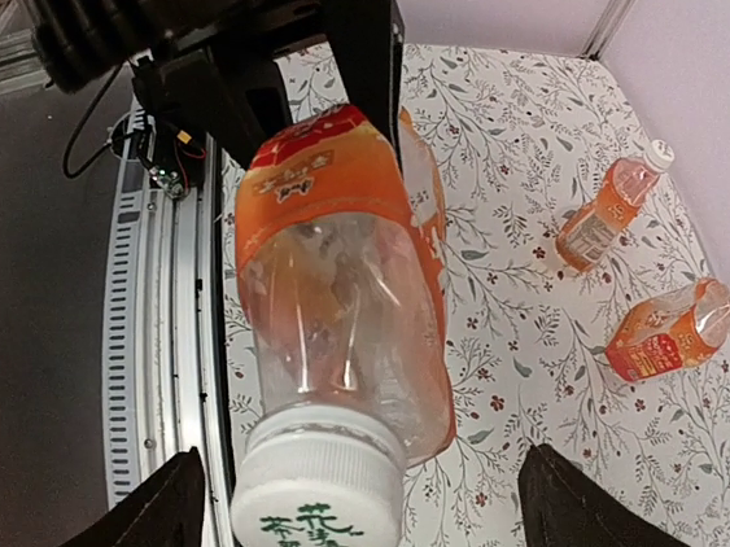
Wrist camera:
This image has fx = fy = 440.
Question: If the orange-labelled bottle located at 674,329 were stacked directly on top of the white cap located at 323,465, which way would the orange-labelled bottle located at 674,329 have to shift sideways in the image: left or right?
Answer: left

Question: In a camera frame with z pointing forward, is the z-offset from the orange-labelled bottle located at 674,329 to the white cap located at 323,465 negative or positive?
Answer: negative

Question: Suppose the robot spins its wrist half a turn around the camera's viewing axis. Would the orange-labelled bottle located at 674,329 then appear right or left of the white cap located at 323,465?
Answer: left

